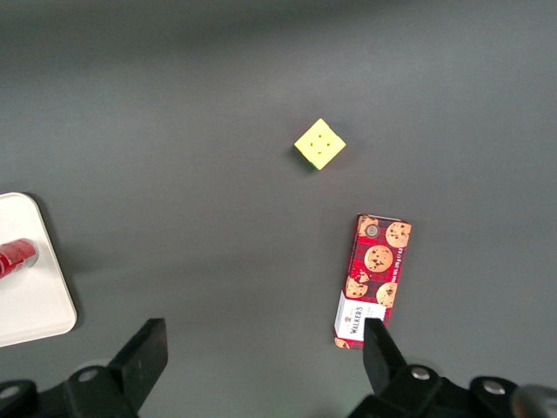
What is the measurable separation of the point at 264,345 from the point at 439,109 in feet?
1.726

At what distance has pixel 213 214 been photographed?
58.7 cm

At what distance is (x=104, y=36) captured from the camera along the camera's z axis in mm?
532

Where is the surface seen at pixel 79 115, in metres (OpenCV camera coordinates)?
(-0.338, -0.157, 0.553)

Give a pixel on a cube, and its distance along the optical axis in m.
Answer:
(319, 144), 0.513 m

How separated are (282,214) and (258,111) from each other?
17.9 cm

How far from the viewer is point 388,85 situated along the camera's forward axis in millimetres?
553

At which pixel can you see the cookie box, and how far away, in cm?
[373, 280], 57.0 cm

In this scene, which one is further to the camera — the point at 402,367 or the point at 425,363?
the point at 425,363

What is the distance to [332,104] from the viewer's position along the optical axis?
21.95 inches

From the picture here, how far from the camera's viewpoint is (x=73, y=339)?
62.5 centimetres

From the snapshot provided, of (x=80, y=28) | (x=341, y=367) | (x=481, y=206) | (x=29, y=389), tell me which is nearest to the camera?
(x=29, y=389)

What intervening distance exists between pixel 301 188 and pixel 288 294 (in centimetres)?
19.7

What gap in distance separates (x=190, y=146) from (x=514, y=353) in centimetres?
72.5

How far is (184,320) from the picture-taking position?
2.040 feet

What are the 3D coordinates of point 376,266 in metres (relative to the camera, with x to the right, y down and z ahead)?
(0.158, 0.095, 0.565)

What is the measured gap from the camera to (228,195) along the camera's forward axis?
0.582m

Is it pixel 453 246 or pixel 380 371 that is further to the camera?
pixel 453 246

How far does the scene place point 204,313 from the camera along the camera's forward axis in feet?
2.034

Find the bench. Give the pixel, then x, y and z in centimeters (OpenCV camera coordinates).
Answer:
(218, 217), at (-11.1, 1.4, 58.8)
